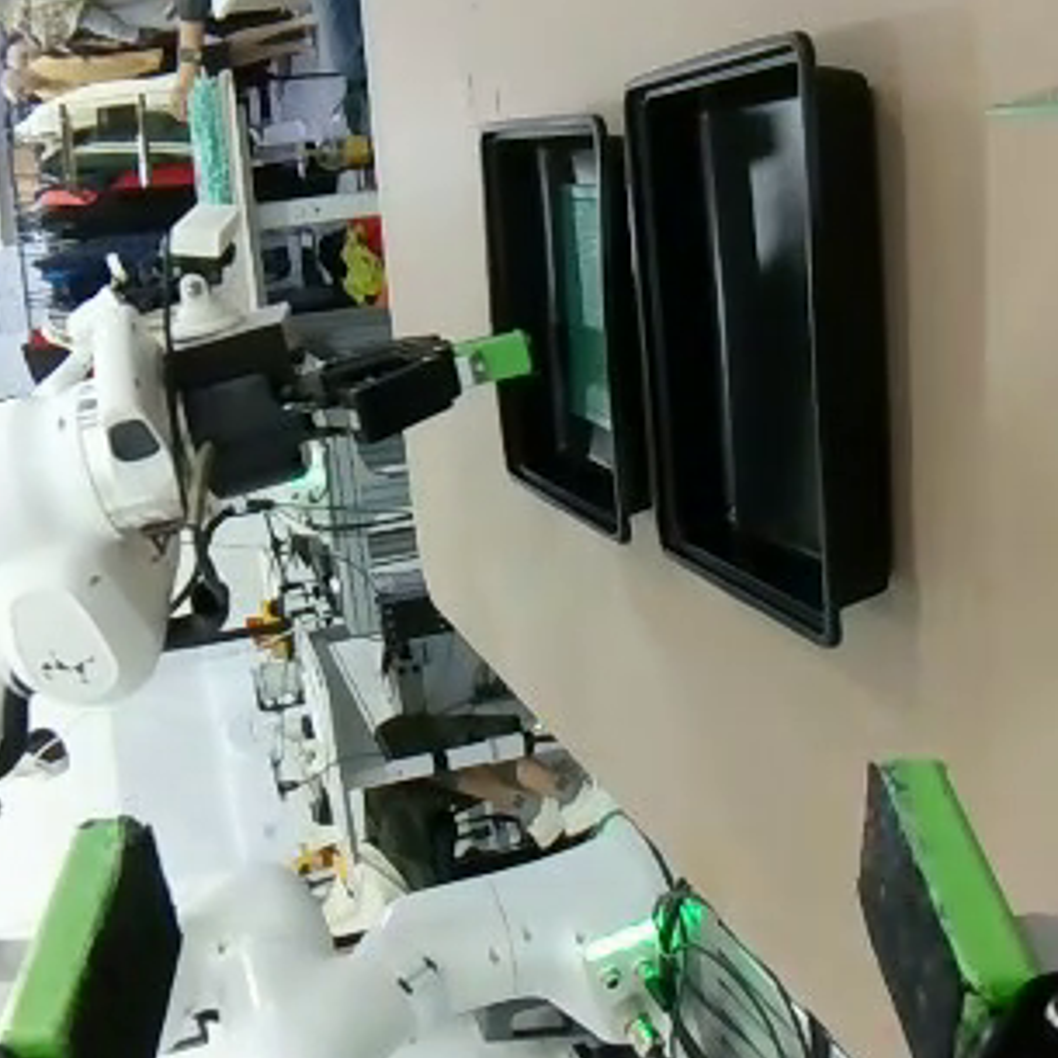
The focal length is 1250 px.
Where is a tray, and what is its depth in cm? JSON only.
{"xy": [751, 140], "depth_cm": 43.9}
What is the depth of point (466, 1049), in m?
3.390
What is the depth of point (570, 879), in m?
1.044
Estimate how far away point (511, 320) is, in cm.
65.1
